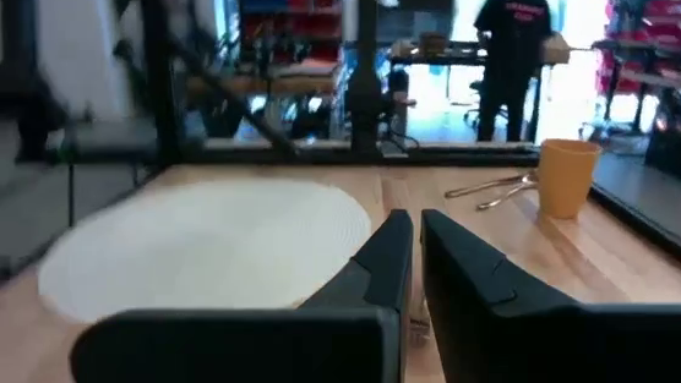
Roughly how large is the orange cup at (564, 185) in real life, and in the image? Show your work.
Actual span ≈ 11.7 cm
Edges: (559, 218), (572, 141)
Apparent span = √((572 − 559)² + (218 − 141)²) = 78 px
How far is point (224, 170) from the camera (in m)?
0.719
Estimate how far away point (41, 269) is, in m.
0.409
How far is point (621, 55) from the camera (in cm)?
423.8
